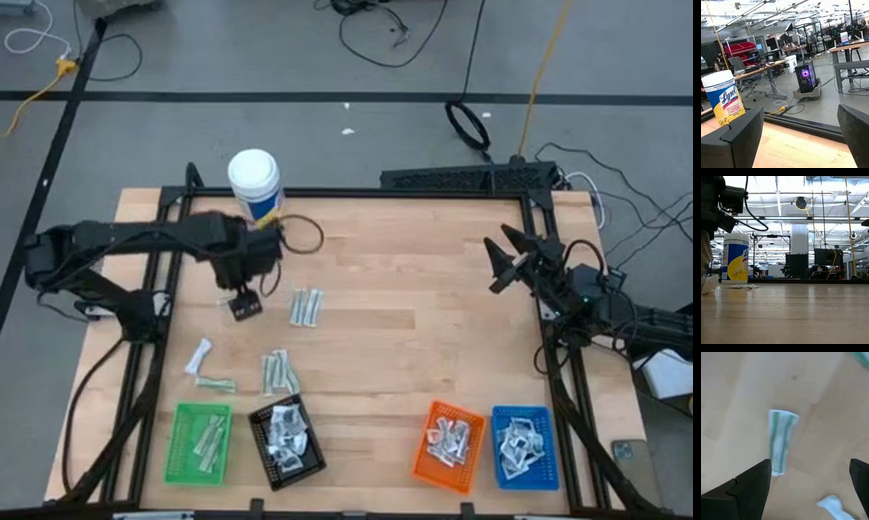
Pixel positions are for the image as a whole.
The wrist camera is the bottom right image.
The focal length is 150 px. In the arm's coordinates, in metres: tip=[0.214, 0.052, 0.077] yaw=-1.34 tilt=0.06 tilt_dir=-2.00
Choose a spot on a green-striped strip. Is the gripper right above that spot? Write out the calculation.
Green-striped strip: at (780, 440)
Going straight down, the gripper lands at: (801, 428)
Offset right in the picture ≈ -0.027 m
Offset up in the picture ≈ -0.014 m
Picture right, in the arm's axes = (cos(yaw), sin(yaw)) = (cos(-1.34), sin(-1.34)) = (0.229, -0.973)
Picture up, in the arm's axes = (-sin(yaw), cos(yaw)) = (0.973, 0.229)
Move = offset right · picture right + offset up · picture up = -0.027 · (0.229, -0.973) + (-0.014) · (0.973, 0.229) = (-0.020, 0.023) m
Goal = tip + move = (0.214, 0.052) + (-0.020, 0.023) = (0.194, 0.075) m
Distance to move = √((-0.020)² + 0.023²) = 0.030 m
Lined up (within 0.02 m)? 0.030 ≥ 0.02, so no
